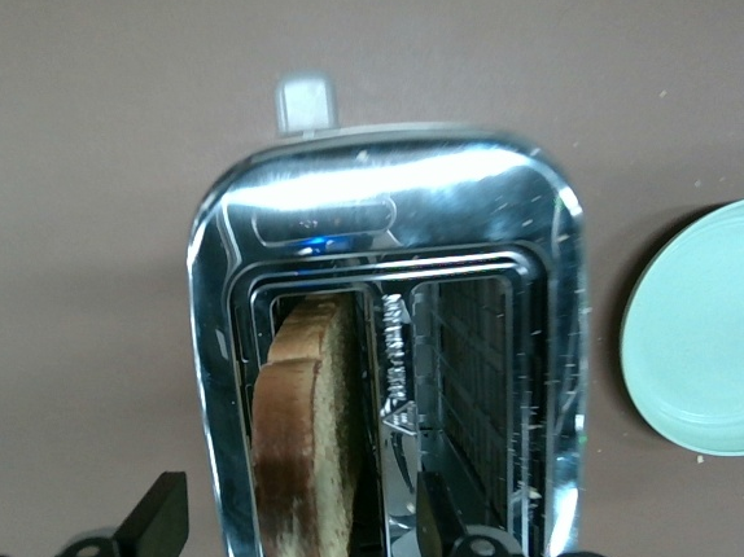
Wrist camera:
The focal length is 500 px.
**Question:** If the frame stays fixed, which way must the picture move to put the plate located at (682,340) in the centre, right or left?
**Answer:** Left.

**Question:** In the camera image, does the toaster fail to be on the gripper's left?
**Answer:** Yes.

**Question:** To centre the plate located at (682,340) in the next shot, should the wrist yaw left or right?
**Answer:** Right.

